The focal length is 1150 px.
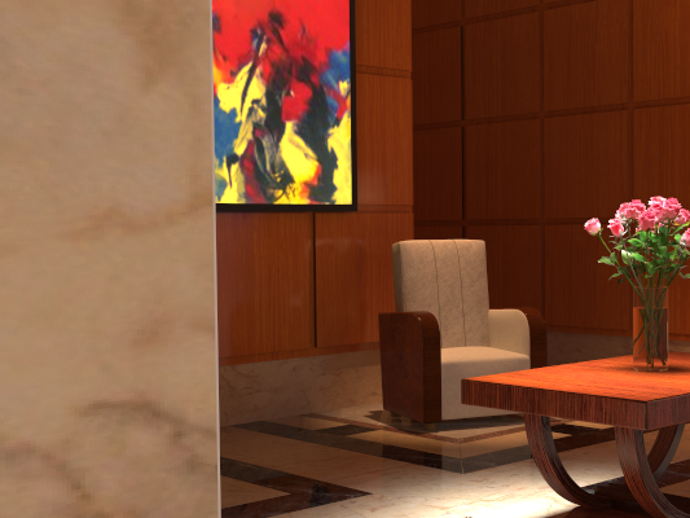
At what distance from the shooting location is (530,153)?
8.69 meters

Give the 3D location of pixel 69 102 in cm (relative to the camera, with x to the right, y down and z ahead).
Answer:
(-6, -4, 26)

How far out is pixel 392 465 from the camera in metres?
4.98

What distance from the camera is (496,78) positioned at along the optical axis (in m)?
8.93

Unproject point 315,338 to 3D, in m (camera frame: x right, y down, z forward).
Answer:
(-0.17, 0.45, 6.45)

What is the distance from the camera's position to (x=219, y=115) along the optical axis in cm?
589

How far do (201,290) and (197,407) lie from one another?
1.1 inches

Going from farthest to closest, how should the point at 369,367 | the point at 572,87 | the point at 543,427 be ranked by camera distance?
1. the point at 572,87
2. the point at 369,367
3. the point at 543,427

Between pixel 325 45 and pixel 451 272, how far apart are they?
4.68 feet

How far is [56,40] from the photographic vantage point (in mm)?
262

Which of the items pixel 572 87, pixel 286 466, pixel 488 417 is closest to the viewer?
pixel 286 466

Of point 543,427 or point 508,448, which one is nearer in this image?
point 543,427

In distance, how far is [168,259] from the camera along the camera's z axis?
0.92 feet

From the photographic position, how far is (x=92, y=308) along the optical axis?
10.5 inches

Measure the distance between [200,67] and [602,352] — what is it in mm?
8258

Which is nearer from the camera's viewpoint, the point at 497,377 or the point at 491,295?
the point at 497,377

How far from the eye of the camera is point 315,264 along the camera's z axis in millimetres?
6443

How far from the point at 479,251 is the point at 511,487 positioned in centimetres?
212

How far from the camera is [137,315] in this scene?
275mm

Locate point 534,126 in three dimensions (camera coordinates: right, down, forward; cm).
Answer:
(143, -100, 865)

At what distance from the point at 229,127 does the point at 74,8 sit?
5.73 m

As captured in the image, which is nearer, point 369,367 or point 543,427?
point 543,427

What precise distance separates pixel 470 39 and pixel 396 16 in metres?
2.46
